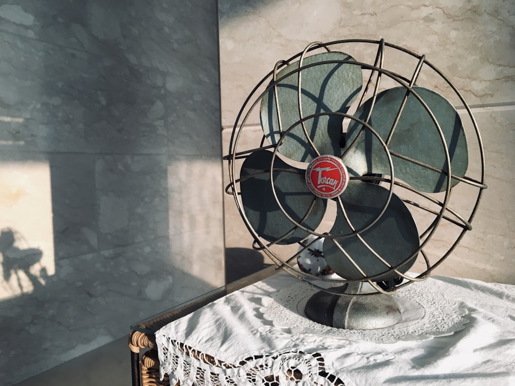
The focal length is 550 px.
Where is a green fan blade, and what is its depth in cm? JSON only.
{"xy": [313, 101], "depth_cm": 77.9}
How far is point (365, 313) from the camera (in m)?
0.791
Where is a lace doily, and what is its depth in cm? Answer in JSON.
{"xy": [411, 326], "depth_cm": 79.1}
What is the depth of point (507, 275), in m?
1.102
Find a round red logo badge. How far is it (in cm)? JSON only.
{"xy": [327, 176], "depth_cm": 71.5}
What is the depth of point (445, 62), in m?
1.129
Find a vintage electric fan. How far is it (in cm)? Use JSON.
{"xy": [356, 173], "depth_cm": 75.2}
